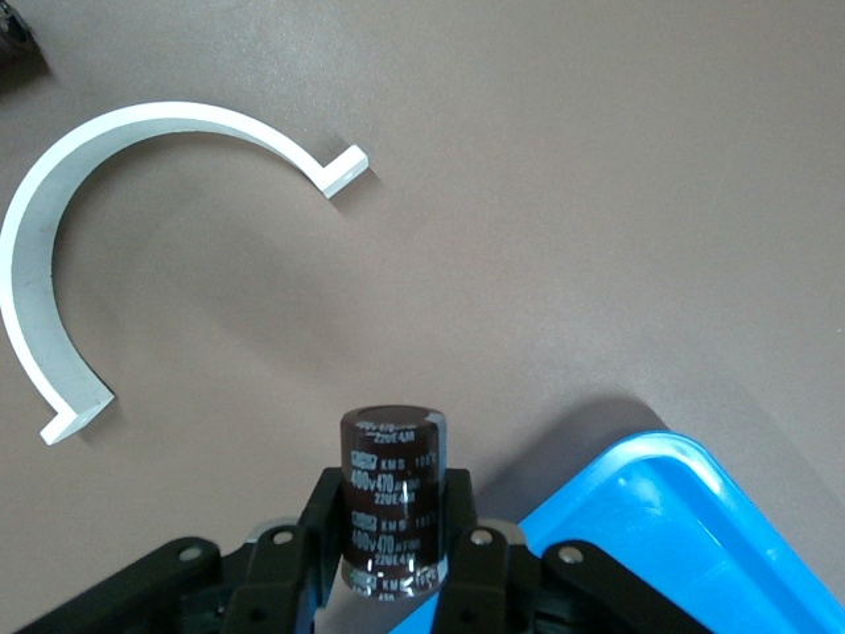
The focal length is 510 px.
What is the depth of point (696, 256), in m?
0.261
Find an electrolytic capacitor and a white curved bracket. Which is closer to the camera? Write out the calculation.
Electrolytic capacitor: pixel (391, 499), depth ~ 12.9 cm
White curved bracket: pixel (36, 251), depth ~ 23.4 cm
Comparison: 12.9 < 23.4
Answer: electrolytic capacitor
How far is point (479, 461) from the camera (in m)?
0.274
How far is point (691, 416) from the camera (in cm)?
27.6
